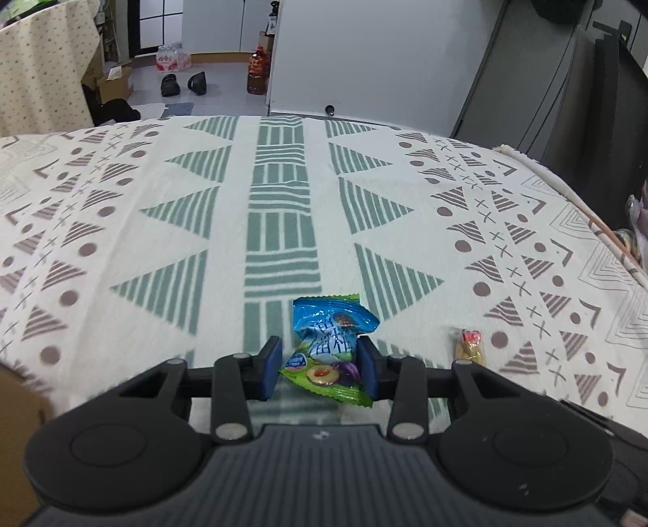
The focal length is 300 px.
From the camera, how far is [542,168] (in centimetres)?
41.0

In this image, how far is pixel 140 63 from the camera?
6.071ft

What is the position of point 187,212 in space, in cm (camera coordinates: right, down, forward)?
(-11.3, -5.0, 23.7)

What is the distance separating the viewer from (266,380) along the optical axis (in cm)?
9.8

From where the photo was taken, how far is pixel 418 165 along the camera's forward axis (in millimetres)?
335

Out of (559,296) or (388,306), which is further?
(559,296)

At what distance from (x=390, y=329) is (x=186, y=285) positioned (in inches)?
5.57

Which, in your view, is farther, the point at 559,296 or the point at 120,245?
the point at 559,296

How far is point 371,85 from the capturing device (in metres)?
1.178

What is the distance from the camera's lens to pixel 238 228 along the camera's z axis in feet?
0.769

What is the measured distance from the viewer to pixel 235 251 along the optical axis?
8.63 inches

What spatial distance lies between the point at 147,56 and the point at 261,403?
3217 mm

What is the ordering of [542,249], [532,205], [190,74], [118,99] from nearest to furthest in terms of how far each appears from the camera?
1. [542,249]
2. [532,205]
3. [118,99]
4. [190,74]

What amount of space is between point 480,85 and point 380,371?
1526 mm

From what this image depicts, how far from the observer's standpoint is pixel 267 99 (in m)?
1.283

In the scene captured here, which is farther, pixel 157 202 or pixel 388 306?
pixel 157 202

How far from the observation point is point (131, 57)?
1.997 m

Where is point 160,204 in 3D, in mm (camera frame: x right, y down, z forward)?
(-142, -59, 238)

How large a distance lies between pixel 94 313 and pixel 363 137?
1.148 feet

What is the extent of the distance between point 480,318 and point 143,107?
1804 millimetres

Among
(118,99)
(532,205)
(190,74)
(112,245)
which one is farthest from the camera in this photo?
(190,74)

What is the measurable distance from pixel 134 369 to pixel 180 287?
2.60 inches

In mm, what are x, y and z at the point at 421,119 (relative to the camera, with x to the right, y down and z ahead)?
(504, -751, 1307)
